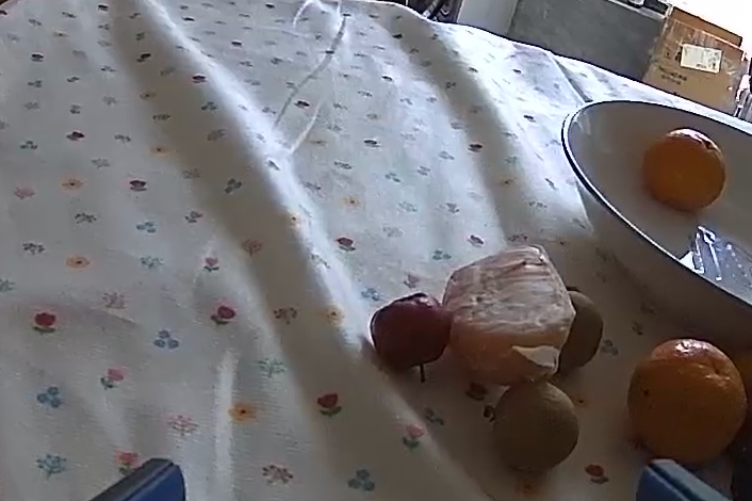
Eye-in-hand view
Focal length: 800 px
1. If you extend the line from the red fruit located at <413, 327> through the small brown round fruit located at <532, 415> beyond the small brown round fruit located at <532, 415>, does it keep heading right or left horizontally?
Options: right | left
right
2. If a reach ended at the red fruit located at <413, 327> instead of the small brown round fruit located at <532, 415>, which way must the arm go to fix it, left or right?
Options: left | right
right
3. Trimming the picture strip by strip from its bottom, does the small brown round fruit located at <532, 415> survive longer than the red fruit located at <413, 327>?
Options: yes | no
no
